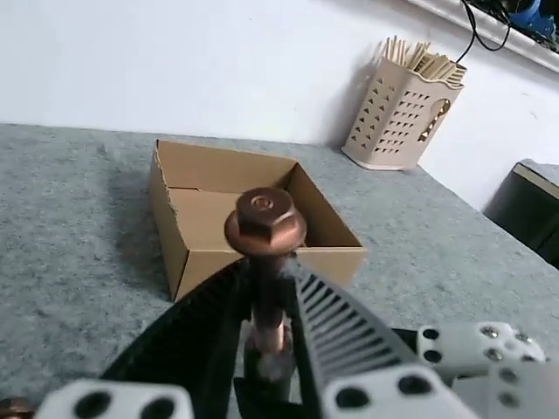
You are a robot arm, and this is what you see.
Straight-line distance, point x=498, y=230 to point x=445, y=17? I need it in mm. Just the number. 351
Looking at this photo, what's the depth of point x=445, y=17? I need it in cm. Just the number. 63.9
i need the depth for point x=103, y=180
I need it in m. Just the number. 0.376
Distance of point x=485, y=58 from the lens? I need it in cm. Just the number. 74.8
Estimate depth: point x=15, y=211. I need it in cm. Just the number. 30.4
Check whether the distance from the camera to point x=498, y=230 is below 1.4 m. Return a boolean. true
